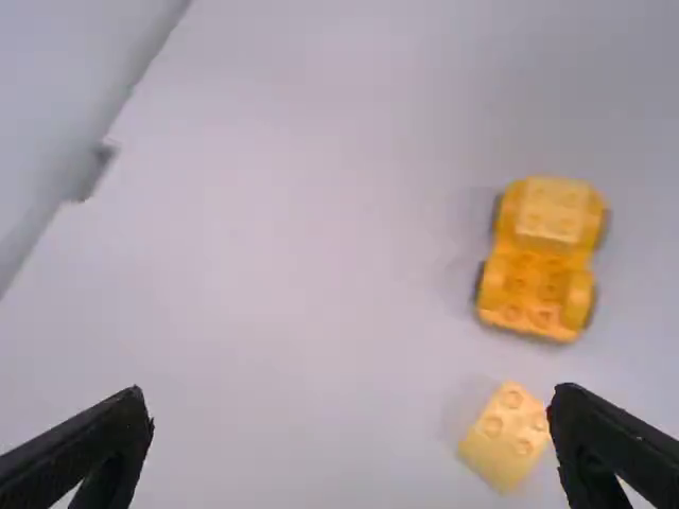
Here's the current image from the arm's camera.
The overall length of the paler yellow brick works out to 9 cm.
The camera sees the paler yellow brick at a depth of 23 cm.
